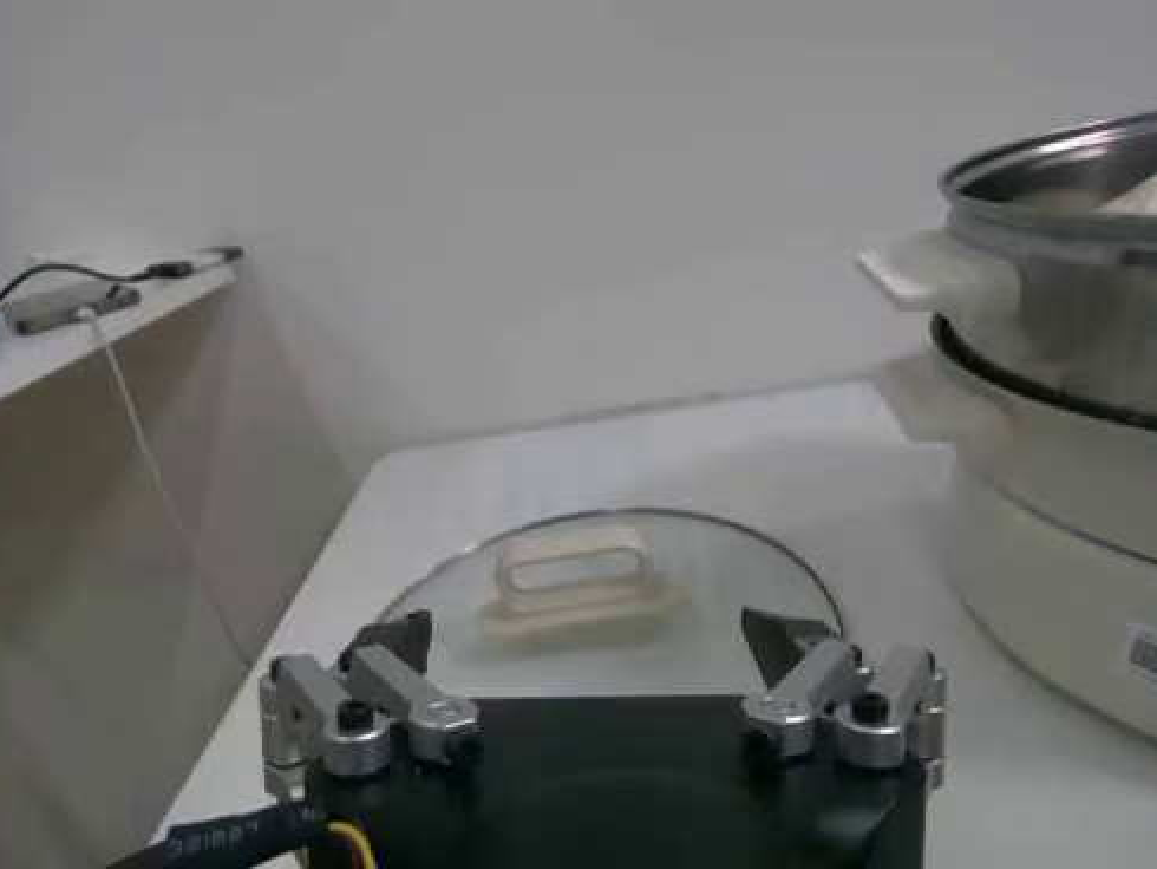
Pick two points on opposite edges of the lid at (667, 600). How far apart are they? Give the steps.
True size: about 27.9 cm
Edge pixels: (390, 605), (832, 598)
Apparent size = sqrt((832 - 390)^2 + (605 - 598)^2) = 442 px
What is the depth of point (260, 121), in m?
0.677
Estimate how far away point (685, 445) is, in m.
0.661
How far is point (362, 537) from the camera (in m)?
0.621
